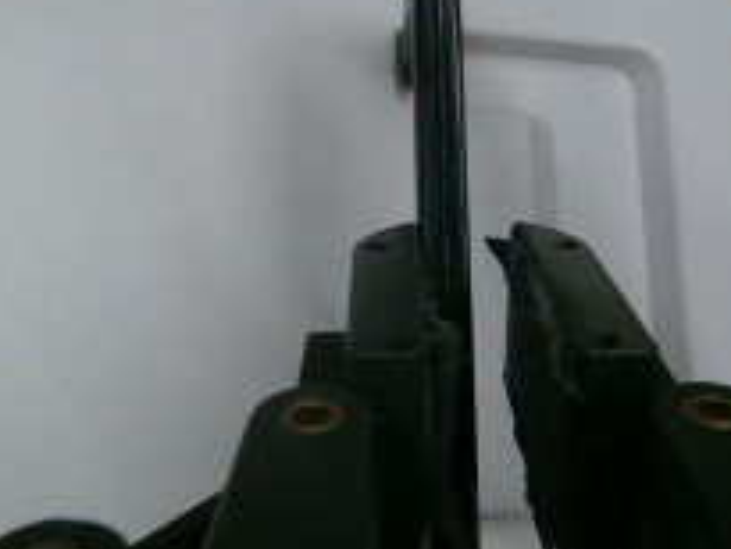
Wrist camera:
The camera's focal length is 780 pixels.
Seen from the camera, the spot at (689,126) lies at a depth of 0.165 meters.
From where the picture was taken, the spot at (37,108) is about 0.140 meters away.
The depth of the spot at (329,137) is 0.150 meters.
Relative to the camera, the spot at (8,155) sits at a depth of 0.138 meters.
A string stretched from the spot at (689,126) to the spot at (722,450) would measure 0.116 meters.
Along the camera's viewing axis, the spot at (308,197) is 0.147 meters out.
